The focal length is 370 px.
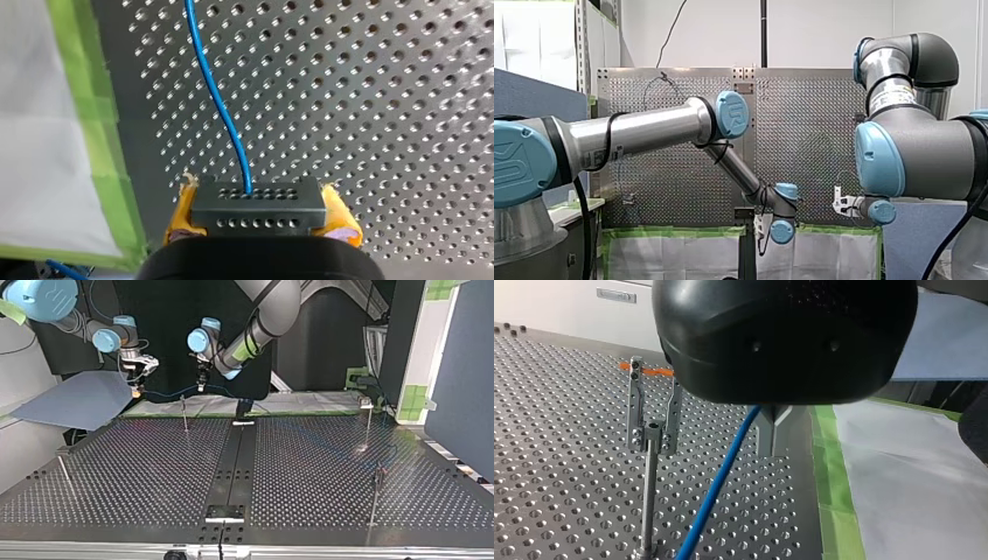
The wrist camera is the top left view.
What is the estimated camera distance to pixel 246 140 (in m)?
0.340

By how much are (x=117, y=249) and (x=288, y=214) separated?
0.399 metres

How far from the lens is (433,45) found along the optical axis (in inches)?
10.73

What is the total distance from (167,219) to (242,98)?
0.578ft

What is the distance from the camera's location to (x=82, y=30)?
0.317 meters

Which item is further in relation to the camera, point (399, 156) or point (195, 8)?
point (399, 156)

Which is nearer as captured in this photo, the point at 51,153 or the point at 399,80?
the point at 399,80

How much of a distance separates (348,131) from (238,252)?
0.843 feet

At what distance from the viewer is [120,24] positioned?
0.308 meters

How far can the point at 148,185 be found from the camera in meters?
0.390

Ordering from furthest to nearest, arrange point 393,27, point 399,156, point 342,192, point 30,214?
point 30,214, point 342,192, point 399,156, point 393,27

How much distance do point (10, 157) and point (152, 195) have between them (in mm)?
167

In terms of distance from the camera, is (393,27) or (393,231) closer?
(393,27)

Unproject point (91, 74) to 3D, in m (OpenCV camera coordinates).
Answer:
(-0.140, -0.059, 0.336)

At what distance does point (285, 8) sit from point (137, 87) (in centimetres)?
14.8

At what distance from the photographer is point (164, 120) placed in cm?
34.6

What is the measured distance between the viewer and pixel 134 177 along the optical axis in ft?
1.270

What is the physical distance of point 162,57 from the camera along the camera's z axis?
0.315m

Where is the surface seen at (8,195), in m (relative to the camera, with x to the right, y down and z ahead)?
(-0.287, 0.066, 0.443)

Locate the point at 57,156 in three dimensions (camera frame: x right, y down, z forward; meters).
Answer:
(-0.201, 0.018, 0.393)

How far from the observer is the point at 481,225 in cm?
33.9

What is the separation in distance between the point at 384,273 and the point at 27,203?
16.46 inches

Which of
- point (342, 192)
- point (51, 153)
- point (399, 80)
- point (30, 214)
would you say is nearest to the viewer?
point (399, 80)
